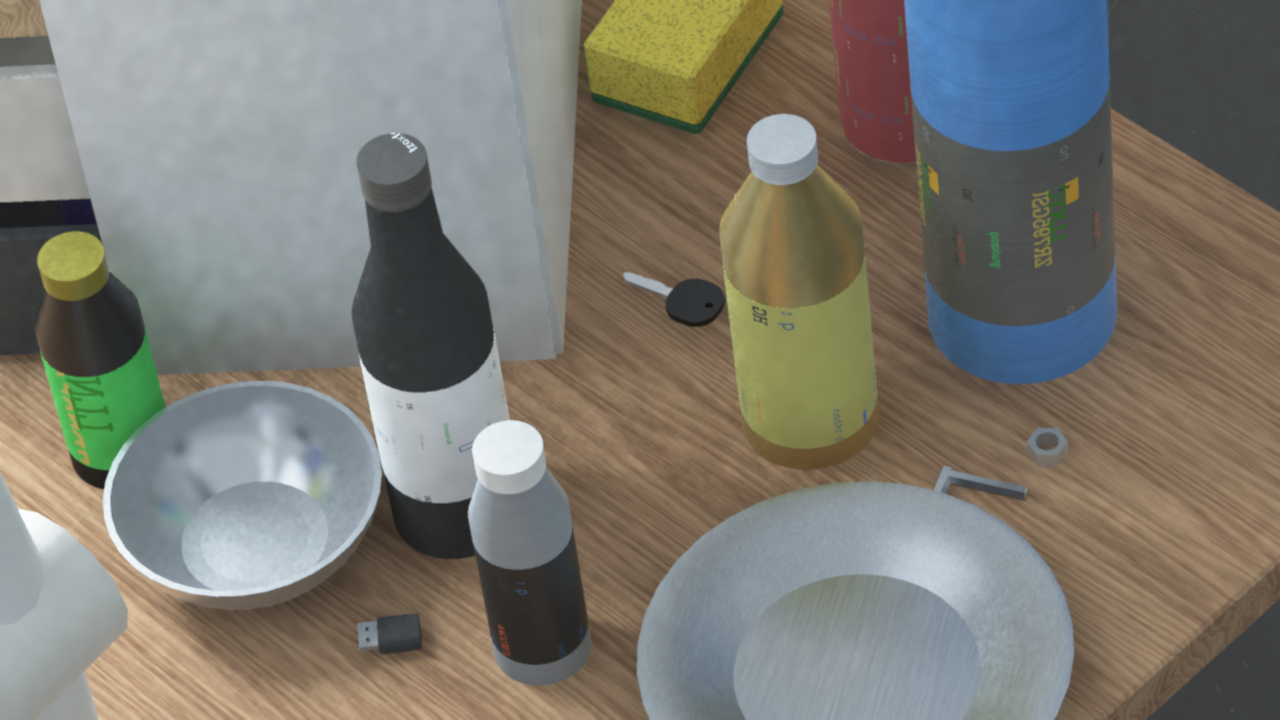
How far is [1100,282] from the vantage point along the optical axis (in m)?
2.221

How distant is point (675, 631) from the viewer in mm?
2150

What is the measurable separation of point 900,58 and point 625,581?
0.948ft

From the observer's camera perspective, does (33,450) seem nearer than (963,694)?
No

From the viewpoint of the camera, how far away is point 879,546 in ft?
7.147

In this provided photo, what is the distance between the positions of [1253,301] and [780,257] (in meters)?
0.265

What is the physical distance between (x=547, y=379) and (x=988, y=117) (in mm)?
276

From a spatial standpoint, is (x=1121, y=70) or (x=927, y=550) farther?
(x=1121, y=70)

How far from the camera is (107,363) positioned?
2.192 m

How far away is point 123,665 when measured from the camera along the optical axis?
2186mm

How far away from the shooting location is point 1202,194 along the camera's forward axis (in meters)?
2.314

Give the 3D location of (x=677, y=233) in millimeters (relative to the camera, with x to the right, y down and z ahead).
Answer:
(18, -60, 2329)

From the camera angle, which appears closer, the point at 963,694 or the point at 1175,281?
the point at 963,694

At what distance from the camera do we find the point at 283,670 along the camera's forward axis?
217.5cm

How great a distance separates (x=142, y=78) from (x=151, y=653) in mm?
258

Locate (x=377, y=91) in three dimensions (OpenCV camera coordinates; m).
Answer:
(-0.116, -0.118, 2.153)

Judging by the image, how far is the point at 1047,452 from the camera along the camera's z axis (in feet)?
7.238
